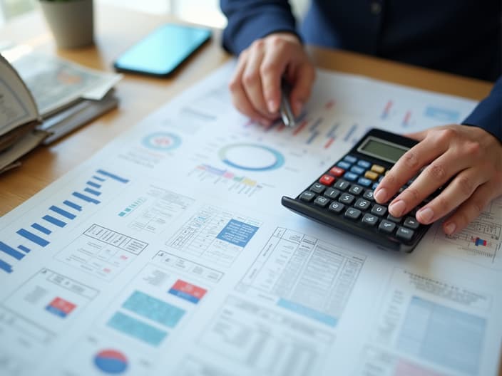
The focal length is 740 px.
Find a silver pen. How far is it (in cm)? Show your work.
Position in the image: (286, 105)
Edges: (283, 78), (289, 126)
Apparent size = sqrt((289 - 283)**2 + (126 - 78)**2) = 48 px
True size ~ 5.3 cm
Depth = focal length * true size / apparent size = 740 * 5.3 / 48 = 81.7 cm
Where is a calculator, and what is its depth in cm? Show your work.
Position in the image: (357, 194)
Edges: (324, 173), (426, 230)
Apparent size = sqrt((426 - 324)**2 + (230 - 173)**2) = 117 px
True size ~ 10.3 cm
Depth = focal length * true size / apparent size = 740 * 10.3 / 117 = 65.1 cm
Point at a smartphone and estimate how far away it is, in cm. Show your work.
Position in the image: (162, 50)
Edges: (115, 69), (210, 30)
Apparent size = sqrt((210 - 115)**2 + (69 - 30)**2) = 103 px
True size ~ 13.3 cm
Depth = focal length * true size / apparent size = 740 * 13.3 / 103 = 95.6 cm
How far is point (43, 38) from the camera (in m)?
0.992
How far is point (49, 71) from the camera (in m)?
0.866
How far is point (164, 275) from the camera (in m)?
0.603
